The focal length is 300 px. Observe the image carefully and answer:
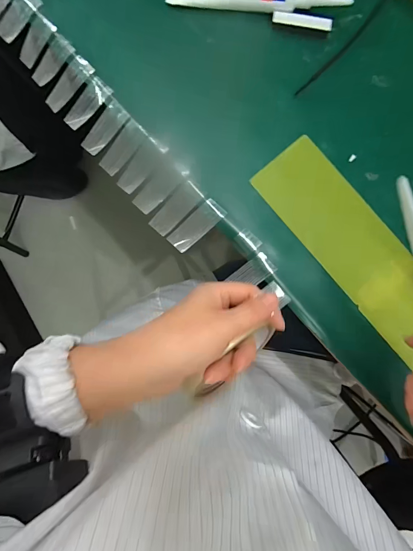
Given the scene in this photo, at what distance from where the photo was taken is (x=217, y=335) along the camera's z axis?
0.643 ft

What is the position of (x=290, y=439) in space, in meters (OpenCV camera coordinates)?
(0.077, 0.150, 0.280)

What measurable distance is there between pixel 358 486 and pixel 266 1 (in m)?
0.401

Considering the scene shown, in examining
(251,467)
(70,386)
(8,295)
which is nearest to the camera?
(70,386)

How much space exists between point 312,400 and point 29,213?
965 millimetres

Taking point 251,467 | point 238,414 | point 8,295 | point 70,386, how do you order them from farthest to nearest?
point 8,295 → point 238,414 → point 251,467 → point 70,386

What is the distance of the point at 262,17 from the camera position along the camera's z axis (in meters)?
0.262

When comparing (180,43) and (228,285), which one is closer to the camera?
(228,285)

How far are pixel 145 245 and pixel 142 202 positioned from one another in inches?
28.34

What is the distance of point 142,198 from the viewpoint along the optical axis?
0.267m

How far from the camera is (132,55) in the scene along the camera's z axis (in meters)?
0.279

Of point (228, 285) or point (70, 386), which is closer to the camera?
point (70, 386)

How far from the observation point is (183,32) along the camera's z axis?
0.896ft

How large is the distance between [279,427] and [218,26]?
37.2 cm

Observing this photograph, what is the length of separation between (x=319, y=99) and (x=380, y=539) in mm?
347

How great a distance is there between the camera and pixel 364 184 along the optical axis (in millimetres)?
261

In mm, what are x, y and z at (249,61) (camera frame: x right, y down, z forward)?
(40, -197, 278)

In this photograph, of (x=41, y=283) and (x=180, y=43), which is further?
(x=41, y=283)

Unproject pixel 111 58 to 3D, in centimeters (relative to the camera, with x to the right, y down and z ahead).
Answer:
(-8.7, -19.9, 27.6)

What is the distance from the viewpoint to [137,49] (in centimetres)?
27.8

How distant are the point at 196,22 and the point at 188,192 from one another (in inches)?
6.09

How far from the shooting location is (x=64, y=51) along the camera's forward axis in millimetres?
266

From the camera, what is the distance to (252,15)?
10.33 inches
